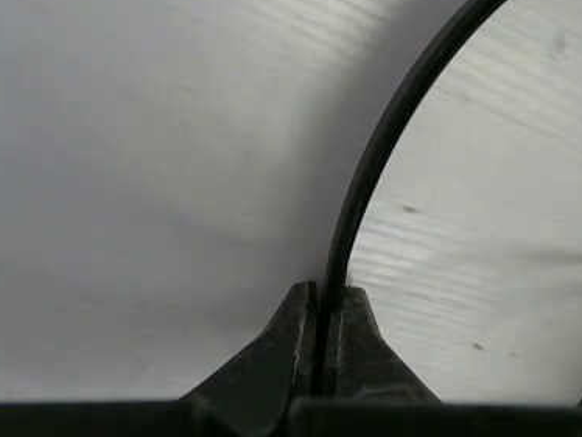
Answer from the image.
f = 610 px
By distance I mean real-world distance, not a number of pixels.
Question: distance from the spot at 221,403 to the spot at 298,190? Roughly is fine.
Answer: around 0.07 m

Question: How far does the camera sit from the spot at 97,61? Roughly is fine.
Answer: around 0.12 m

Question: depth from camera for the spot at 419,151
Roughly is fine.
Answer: around 0.14 m

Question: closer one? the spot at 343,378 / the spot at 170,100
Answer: the spot at 343,378

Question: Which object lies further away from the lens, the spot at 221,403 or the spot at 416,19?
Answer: the spot at 416,19

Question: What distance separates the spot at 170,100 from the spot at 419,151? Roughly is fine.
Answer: around 0.06 m

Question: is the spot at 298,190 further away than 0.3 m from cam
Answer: no

